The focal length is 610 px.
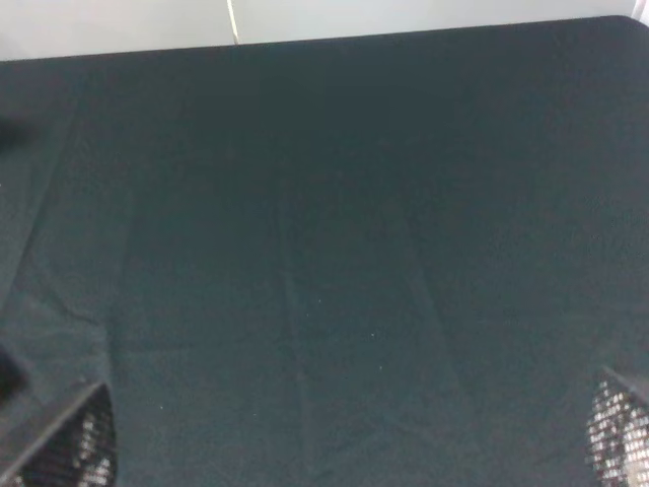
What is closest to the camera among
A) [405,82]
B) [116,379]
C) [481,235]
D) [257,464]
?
[257,464]

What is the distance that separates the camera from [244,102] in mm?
578

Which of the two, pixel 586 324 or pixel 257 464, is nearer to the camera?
pixel 257 464

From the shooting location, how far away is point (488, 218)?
0.463m

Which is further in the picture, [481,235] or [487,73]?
[487,73]

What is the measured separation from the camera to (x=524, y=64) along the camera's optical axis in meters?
0.588

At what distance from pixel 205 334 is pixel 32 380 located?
112 millimetres

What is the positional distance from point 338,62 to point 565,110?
0.219 metres

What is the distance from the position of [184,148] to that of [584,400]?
14.64 inches

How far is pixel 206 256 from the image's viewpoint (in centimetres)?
45.6

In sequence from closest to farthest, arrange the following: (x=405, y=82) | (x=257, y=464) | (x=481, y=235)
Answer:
(x=257, y=464)
(x=481, y=235)
(x=405, y=82)

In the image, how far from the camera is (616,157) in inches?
19.52

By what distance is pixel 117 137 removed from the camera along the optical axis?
555mm

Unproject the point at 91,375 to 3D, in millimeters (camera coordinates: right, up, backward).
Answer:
(-148, -82, -396)

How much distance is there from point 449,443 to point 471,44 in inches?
16.45

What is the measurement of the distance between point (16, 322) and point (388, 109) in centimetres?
35.0

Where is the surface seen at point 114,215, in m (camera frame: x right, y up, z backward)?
(-0.166, 0.026, -0.490)

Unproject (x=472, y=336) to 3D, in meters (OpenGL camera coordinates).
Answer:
(0.097, -0.057, -0.397)

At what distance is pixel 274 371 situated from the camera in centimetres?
38.9

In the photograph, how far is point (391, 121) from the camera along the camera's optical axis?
546mm

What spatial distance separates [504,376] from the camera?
0.377 m

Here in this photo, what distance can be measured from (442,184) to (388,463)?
231 millimetres

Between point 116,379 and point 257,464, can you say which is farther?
point 116,379
